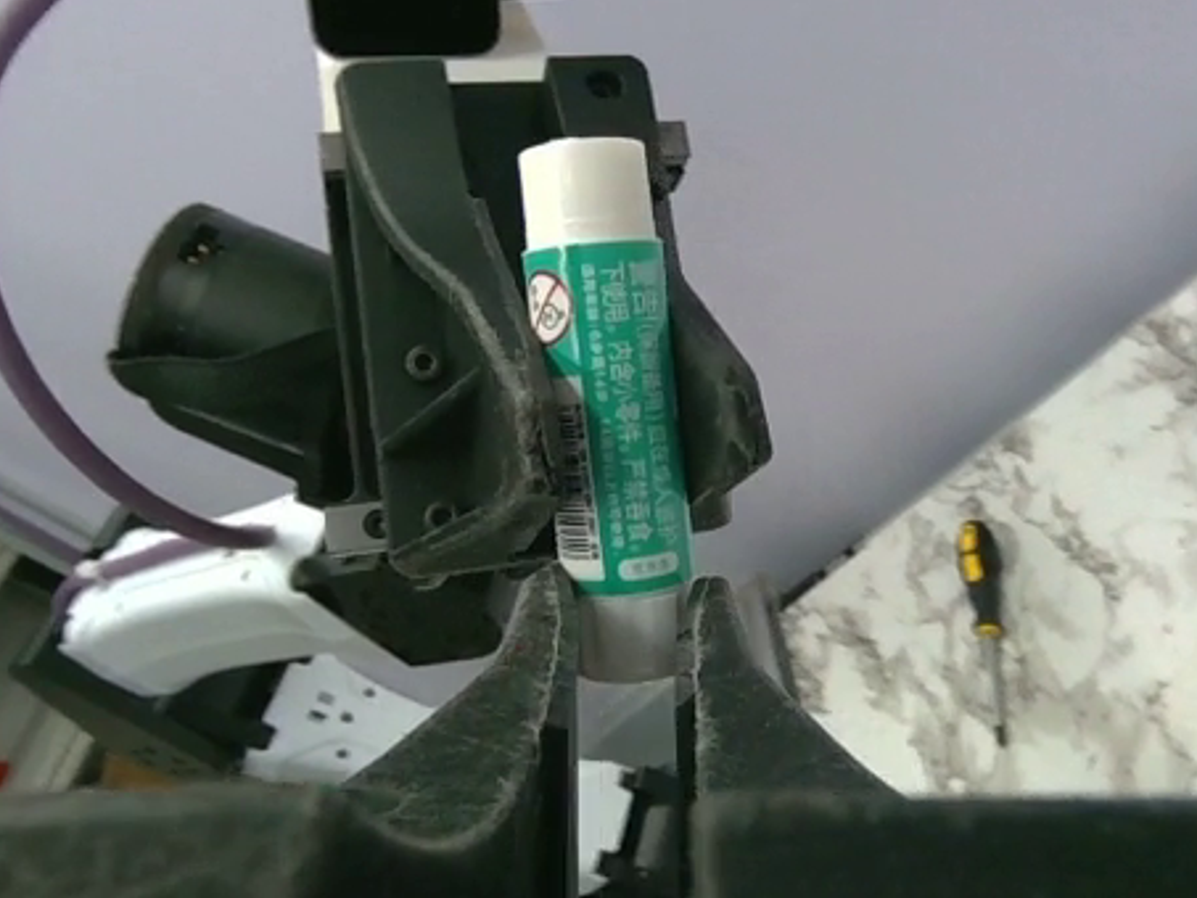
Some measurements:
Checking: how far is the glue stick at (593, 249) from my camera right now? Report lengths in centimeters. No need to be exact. about 14 centimeters
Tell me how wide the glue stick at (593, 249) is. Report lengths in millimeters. about 15 millimeters
